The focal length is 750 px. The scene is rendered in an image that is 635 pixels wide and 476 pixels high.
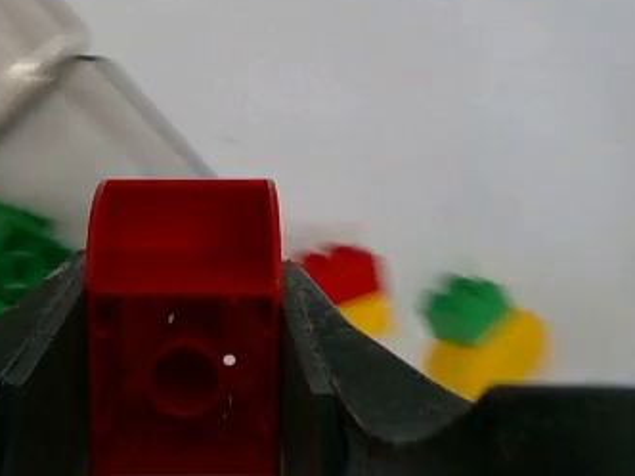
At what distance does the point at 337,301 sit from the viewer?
0.348m

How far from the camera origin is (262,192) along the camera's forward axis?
0.133m

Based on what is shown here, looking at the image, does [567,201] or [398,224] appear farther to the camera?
[567,201]

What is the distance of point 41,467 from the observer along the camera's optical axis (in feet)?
0.314

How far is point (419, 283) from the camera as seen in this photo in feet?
1.359

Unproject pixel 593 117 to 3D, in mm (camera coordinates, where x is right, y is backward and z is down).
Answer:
(171, -489, -76)

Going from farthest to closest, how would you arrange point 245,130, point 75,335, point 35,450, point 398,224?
point 398,224, point 245,130, point 75,335, point 35,450

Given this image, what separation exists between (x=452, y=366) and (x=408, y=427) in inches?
13.51

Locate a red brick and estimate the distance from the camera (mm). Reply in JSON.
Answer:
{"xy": [182, 301], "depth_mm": 121}

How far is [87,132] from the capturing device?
30.8 cm

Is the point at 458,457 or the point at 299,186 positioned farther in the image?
the point at 299,186

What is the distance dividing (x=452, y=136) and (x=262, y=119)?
0.393ft

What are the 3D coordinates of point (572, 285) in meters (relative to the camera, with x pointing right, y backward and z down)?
(0.153, -0.482, 0.028)

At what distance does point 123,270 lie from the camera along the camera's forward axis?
12.2 cm

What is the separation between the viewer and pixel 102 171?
313 mm

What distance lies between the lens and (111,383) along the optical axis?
0.122 m

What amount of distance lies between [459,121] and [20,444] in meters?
0.371

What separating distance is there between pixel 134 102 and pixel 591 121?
0.985ft
